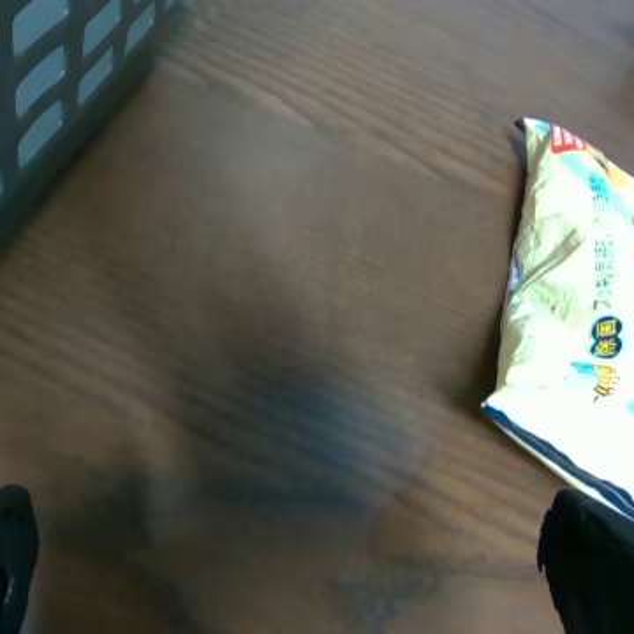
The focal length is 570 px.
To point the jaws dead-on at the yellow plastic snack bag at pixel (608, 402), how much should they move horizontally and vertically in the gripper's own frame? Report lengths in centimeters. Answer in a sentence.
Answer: The sideways and vertical offset from the gripper's axis to the yellow plastic snack bag at pixel (608, 402) is 11.5 centimetres to the right and 4.3 centimetres down.
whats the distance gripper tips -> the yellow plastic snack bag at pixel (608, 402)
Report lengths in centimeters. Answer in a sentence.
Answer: Right now, the yellow plastic snack bag is 15.7 centimetres from the gripper tips.
